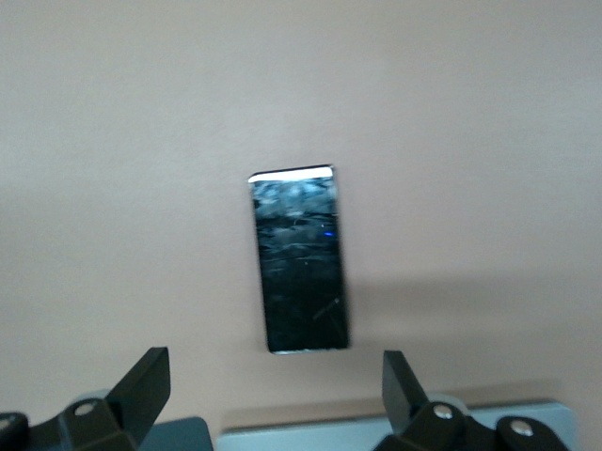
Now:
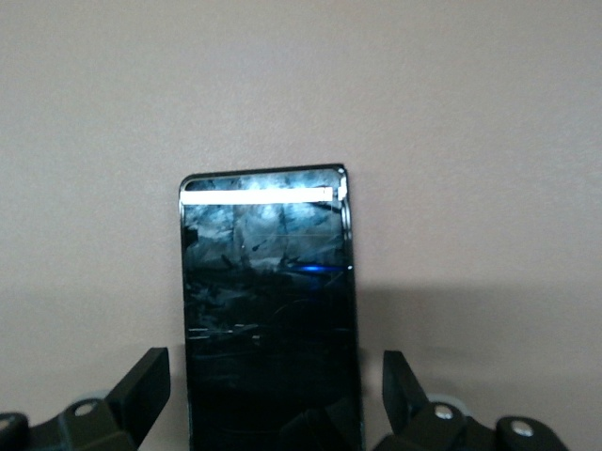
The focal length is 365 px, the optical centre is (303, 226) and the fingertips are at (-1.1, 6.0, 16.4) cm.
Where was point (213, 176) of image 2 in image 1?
[264, 173]
